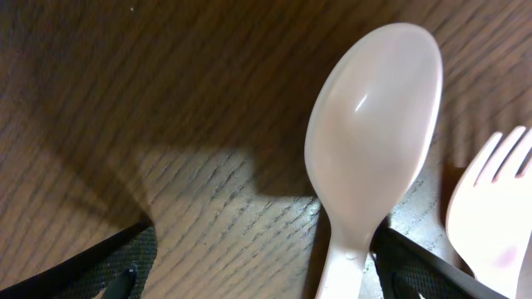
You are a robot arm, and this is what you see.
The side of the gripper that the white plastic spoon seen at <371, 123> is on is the right.
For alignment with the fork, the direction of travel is right.
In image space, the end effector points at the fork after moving up.
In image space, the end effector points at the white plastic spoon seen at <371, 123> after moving up.
